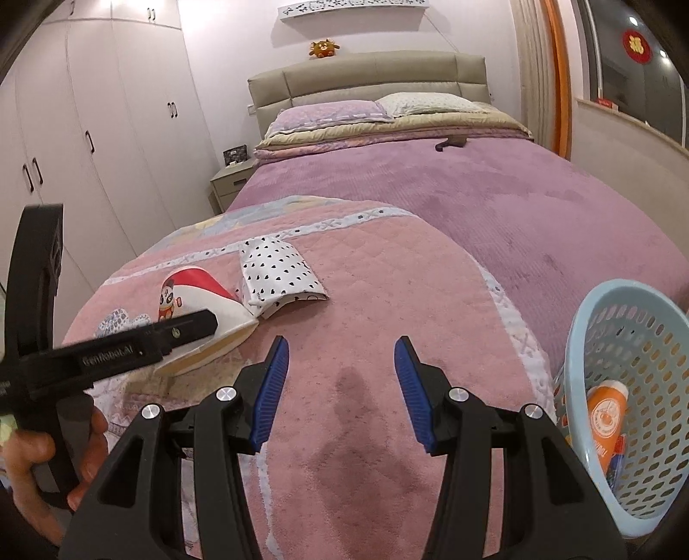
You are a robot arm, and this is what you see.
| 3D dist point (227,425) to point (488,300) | 17.7cm. |
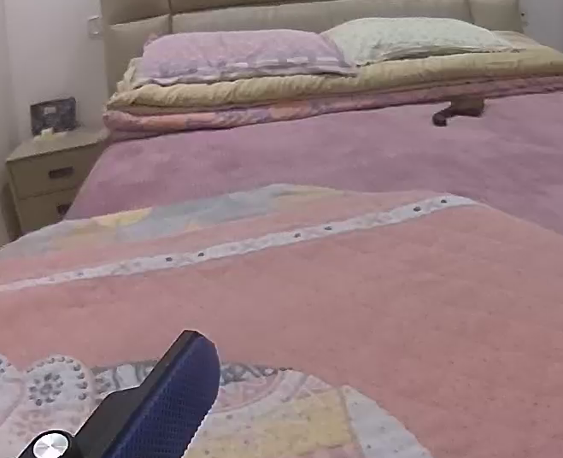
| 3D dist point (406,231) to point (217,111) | 127.7cm. |
